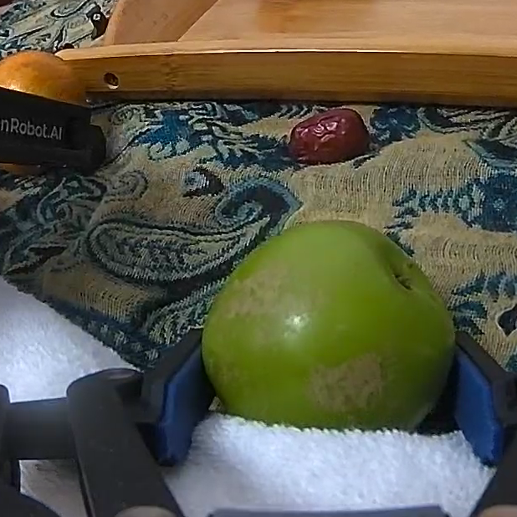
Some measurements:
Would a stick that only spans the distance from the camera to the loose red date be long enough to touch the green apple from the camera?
yes
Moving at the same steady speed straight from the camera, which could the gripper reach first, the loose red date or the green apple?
the green apple
